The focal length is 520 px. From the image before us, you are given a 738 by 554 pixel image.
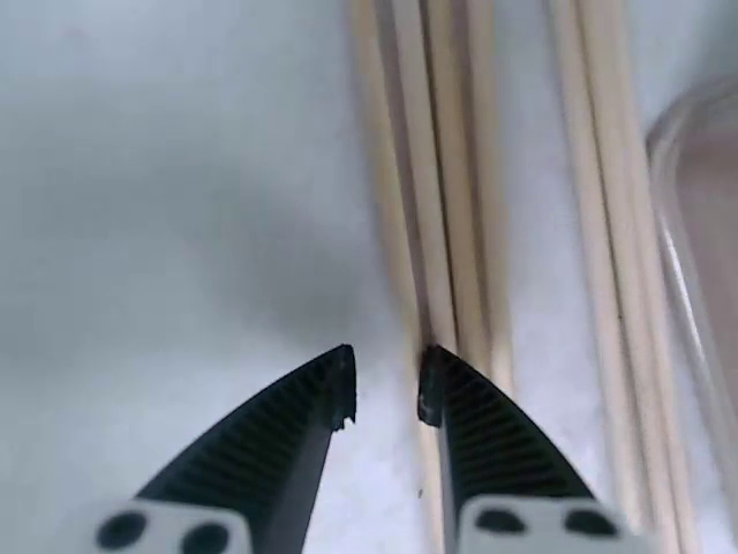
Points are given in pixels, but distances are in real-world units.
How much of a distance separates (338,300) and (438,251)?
2.9 cm

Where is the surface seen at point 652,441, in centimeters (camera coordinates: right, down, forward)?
(7.8, 4.7, 14.9)

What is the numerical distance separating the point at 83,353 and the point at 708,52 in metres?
0.171

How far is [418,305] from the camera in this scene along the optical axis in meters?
0.138

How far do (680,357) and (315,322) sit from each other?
10.2 centimetres

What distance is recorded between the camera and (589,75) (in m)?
0.125

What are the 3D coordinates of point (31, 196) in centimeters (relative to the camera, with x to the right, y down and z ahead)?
(-8.1, -1.9, 12.1)

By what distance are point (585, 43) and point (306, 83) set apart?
0.066 meters

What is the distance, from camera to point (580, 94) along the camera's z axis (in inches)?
4.96

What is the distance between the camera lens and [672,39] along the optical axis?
12.6cm

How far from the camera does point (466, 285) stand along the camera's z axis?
138mm

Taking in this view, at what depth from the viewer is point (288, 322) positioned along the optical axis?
0.134m

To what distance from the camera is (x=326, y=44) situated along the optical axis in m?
0.120

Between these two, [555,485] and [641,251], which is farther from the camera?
[641,251]

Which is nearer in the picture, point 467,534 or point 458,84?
point 467,534

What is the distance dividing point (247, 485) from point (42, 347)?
77 mm

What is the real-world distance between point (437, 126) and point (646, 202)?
0.057 m

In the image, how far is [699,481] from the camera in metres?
0.155

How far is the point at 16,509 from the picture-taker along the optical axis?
0.138 meters

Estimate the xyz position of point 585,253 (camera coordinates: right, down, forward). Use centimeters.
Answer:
(5.4, -0.6, 13.8)
